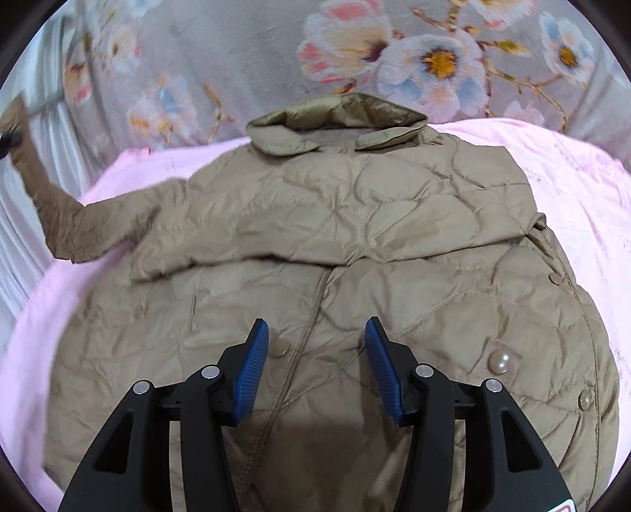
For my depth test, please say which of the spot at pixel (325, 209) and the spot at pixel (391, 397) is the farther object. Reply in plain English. Of the spot at pixel (325, 209) and the spot at pixel (391, 397), the camera is farther from the spot at pixel (325, 209).
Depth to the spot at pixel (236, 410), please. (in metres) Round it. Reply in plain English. From the viewpoint of this photo, the spot at pixel (236, 410) is 0.06 m away.
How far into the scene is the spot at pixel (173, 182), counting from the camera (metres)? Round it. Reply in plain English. The z-distance from the camera to the spot at pixel (173, 182) is 0.33 m.
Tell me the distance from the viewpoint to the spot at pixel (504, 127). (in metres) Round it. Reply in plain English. The spot at pixel (504, 127) has a depth from the camera of 0.31 m.
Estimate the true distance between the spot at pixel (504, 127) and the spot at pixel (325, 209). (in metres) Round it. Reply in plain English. A string stretched from the spot at pixel (504, 127) to the spot at pixel (325, 209) would measure 0.43 m.
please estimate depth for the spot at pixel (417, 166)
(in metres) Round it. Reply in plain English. Relative to the camera, the spot at pixel (417, 166) sits at a depth of 0.23 m.
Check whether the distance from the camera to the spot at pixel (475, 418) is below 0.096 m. Yes.
